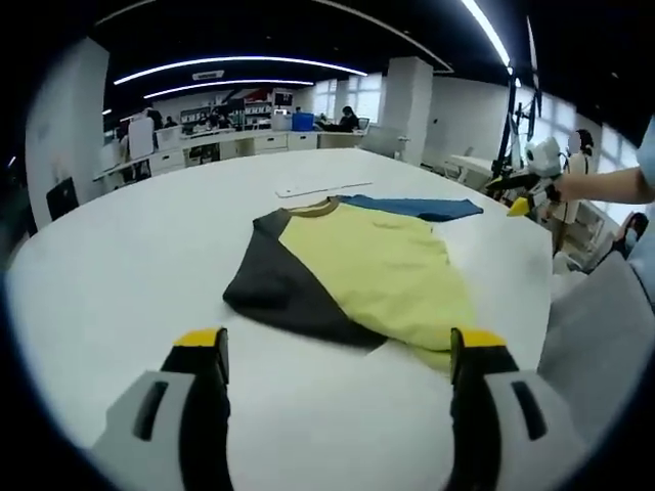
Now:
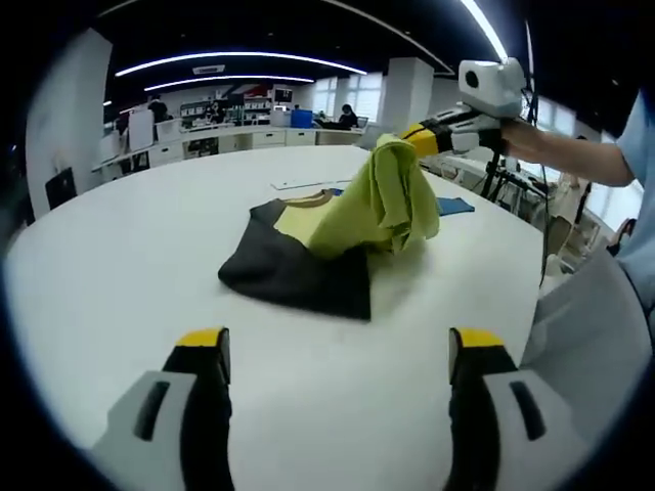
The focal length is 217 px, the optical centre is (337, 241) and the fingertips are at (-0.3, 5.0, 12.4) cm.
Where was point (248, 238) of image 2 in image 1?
[252, 253]
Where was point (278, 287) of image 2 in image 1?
[286, 307]
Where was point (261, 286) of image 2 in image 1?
[267, 306]
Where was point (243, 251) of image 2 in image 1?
[247, 267]
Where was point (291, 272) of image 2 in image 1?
[297, 288]
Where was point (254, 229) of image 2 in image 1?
[258, 242]
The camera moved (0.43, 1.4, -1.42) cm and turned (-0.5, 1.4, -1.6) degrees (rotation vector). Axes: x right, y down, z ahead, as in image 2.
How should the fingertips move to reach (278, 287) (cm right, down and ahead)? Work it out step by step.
Match in image 1: (286, 307)
Lens distortion: small
Without the rotation = (286, 307) rotated by (0.5, -1.4, 1.6) degrees = (279, 304)
Disparity in y = 304 - 287 = 17 px
Pixels from centre = 304 - 241 = 63 px
Depth = (focal length · move down - pixels from centre · move ahead) / disparity = (217 · 1.4 - 63 · (-1.42)) / 17 = (303.8 - (-89.46)) / 17 = 393.26 / 17 = 23.1 cm
Right of the camera ≈ -6.5 cm
Down from the camera ≈ 5.2 cm
From the fingertips = (right, down, depth) - fingertips = (-6.5, 5.2, 23.1) - (-0.3, 5.0, 12.4) = (-6.2, 0.2, 10.7) cm
Would the fingertips close on that exact spot? no
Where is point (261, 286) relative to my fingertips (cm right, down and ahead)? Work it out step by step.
Match in image 1: (267, 306)
Lens distortion: too large to triangulate
Depth ≈ 23.8 cm
Right of the camera ≈ -8.8 cm
Down from the camera ≈ 5.3 cm
From the fingertips = (right, down, depth) - fingertips = (-8.8, 5.3, 23.8) - (-0.3, 5.0, 12.4) = (-8.5, 0.3, 11.4) cm
Would the fingertips close on that exact spot? no
